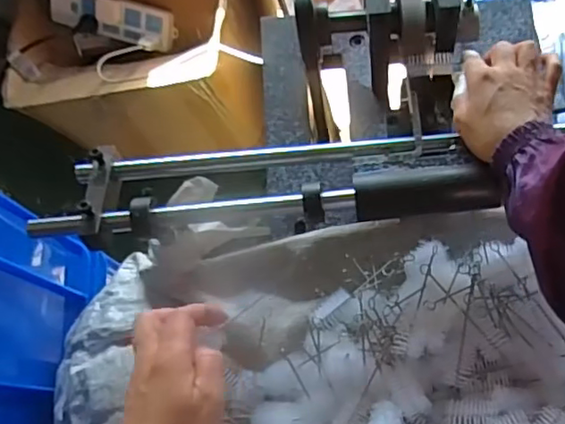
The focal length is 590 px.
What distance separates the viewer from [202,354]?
1.355 ft

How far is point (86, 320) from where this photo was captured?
2.030 feet

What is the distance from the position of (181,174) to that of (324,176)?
0.144m

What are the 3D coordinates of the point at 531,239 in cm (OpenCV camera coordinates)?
(17.4, 1.9, 38.6)

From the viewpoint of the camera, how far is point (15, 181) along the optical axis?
1.451 metres

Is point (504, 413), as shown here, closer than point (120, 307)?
Yes

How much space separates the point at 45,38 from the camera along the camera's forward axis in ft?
4.351

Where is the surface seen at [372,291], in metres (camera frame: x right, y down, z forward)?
(0.082, 0.072, 0.523)

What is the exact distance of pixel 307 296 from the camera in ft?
1.801

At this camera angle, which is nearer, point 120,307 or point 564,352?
point 564,352

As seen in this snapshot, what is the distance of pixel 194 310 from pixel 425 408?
7.53 inches

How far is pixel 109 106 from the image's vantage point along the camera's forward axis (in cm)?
118.4

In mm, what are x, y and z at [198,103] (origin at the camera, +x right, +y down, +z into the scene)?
(-146, -198, 1143)

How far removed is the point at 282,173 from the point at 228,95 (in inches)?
21.58

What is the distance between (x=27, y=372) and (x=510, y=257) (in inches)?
20.06

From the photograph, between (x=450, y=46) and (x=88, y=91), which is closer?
(x=450, y=46)

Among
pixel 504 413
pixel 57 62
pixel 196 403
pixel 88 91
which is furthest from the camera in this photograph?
pixel 57 62

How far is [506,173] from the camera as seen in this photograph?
1.353 feet

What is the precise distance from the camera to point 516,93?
1.442 ft

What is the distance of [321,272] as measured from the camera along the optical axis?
0.546m

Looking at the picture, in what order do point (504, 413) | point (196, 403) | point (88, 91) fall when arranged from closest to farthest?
point (196, 403) → point (504, 413) → point (88, 91)

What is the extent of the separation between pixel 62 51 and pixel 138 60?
0.183 metres

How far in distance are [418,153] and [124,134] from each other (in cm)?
85.4
